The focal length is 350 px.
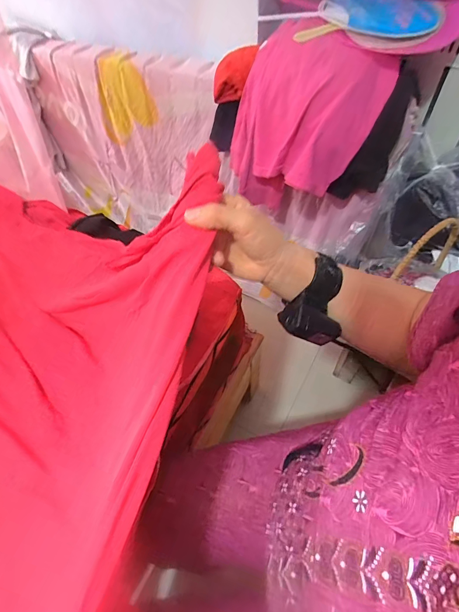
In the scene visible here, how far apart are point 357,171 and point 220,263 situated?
0.482 meters

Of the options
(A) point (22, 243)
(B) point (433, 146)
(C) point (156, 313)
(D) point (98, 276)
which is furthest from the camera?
(B) point (433, 146)

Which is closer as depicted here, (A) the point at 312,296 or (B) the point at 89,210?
(A) the point at 312,296

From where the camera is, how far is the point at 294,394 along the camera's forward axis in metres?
1.067

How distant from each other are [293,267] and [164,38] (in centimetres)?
109.7

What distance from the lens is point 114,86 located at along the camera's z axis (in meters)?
0.898

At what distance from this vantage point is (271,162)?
0.728 m

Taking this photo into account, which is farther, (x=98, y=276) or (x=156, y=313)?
(x=98, y=276)

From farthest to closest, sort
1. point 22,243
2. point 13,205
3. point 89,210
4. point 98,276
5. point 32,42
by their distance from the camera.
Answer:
1. point 89,210
2. point 32,42
3. point 13,205
4. point 22,243
5. point 98,276

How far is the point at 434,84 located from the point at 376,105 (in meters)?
0.153

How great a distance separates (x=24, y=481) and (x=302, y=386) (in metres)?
0.802

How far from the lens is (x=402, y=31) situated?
2.035ft

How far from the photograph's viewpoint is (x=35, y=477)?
1.306 ft

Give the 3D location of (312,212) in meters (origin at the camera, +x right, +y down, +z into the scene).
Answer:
(0.208, -0.232, 0.884)

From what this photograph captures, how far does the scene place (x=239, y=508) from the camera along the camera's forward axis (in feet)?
1.583

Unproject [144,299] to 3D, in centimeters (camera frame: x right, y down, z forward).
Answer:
(-9.0, -0.7, 37.4)

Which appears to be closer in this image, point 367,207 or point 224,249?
point 224,249

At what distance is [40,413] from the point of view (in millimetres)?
441

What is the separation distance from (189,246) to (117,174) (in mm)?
924

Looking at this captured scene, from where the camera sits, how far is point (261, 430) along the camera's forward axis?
3.375 feet

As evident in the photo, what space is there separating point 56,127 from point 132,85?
364 millimetres

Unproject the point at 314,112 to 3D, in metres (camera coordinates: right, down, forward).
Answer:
(0.160, -0.365, 0.668)

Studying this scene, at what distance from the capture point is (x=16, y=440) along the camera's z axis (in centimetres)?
42.7
